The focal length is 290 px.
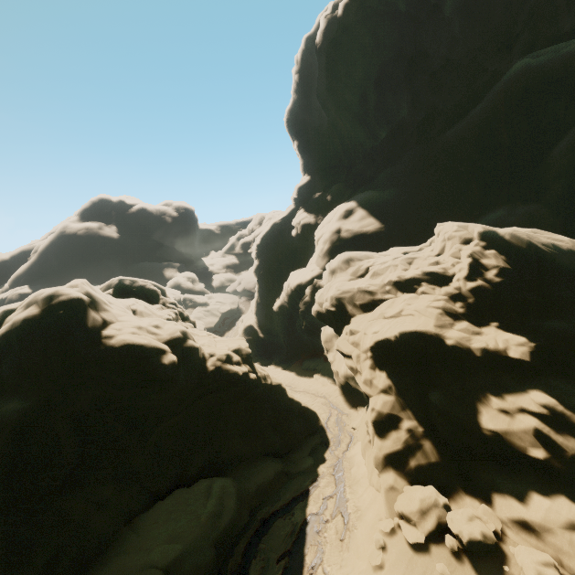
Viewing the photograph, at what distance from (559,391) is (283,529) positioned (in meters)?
11.9

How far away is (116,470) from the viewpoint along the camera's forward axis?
1189cm

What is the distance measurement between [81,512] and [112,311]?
692 centimetres

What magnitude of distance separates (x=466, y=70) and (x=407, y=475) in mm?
38084

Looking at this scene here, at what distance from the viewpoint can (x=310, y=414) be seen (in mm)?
19462

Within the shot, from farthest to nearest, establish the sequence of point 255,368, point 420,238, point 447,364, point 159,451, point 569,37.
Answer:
point 569,37 → point 420,238 → point 255,368 → point 159,451 → point 447,364

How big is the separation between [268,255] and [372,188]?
16973 millimetres

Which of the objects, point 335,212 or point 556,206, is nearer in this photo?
point 556,206

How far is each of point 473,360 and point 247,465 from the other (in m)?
12.0

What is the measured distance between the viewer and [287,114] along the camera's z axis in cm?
4292

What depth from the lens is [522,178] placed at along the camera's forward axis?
24215mm

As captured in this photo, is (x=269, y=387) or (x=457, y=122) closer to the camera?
(x=269, y=387)

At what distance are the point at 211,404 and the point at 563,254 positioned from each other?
719 inches

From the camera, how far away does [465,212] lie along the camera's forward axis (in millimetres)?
25715

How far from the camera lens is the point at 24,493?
29.6 feet

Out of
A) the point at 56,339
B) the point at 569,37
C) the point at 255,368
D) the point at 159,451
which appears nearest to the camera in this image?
the point at 56,339

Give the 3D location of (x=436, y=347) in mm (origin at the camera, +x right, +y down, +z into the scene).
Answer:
(6631, 2677, 13038)

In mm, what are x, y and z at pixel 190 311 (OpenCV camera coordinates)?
(-19729, 4819, 59643)

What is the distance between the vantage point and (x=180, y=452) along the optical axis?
1459 cm

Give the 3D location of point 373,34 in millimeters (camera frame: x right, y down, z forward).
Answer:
(9522, -28038, 32156)

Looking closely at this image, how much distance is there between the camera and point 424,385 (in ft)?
42.9

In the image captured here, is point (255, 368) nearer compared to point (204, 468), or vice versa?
point (204, 468)

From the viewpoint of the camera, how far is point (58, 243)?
241 ft
